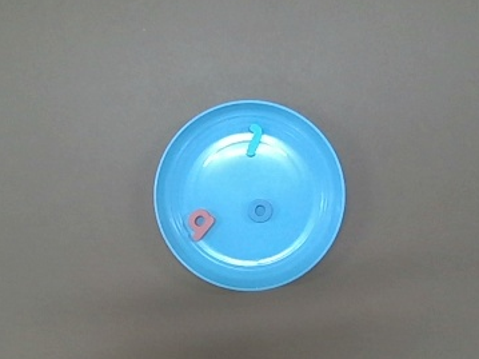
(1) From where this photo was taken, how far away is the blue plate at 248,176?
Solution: The camera is separated from the blue plate at 248,176 by 55.1cm.
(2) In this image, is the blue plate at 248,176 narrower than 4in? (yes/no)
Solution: No
